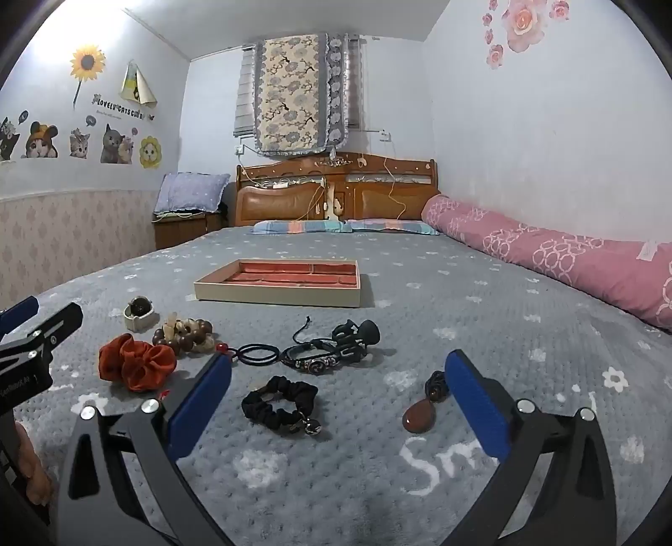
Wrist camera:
| camera range to the point at [327, 410] | 0.21 meters |
| the point at [243, 147] depth value | 2.09 meters |
| the point at [479, 358] depth (from camera) | 0.27 meters |
| less depth (the point at [171, 243] vs the point at [497, 95]) | the point at [497, 95] |
| the point at [143, 189] camera depth | 1.66 meters |
| range to the point at [287, 146] | 2.01 meters |
| distance from the point at [479, 358] to the point at [497, 95] | 1.52 meters |
